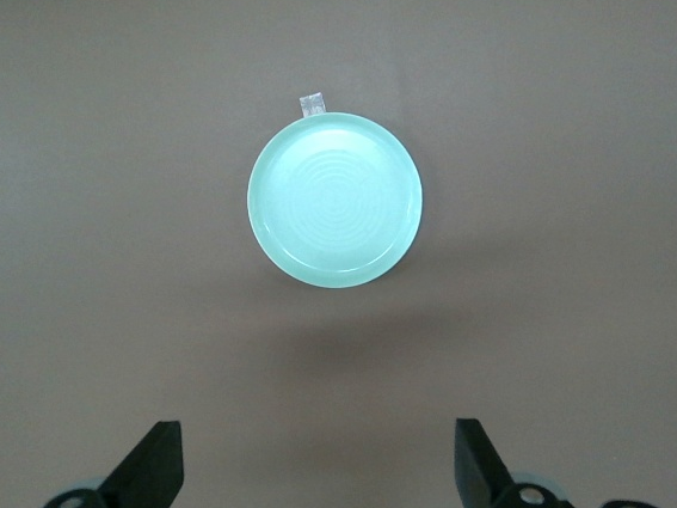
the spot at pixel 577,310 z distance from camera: 0.510 meters.
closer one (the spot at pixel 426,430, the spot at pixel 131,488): The spot at pixel 131,488.
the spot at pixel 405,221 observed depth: 0.499 meters.
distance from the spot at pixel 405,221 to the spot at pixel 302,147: 0.135 meters.
